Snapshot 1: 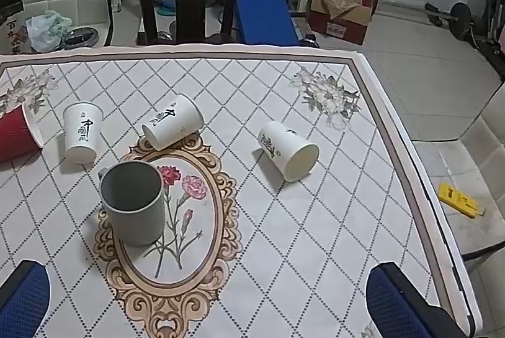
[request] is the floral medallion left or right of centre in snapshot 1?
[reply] Left.
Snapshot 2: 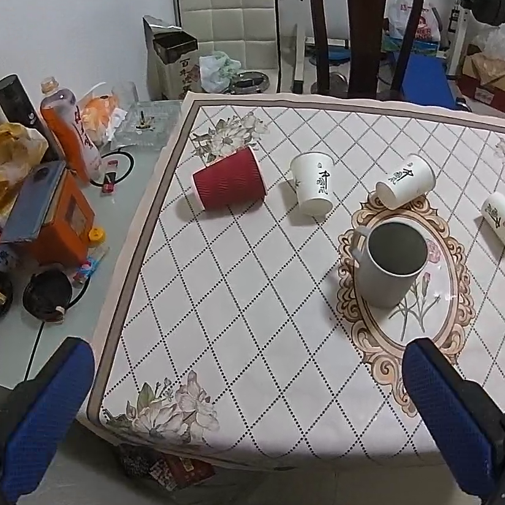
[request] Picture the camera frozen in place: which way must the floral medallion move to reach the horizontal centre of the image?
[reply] Left.
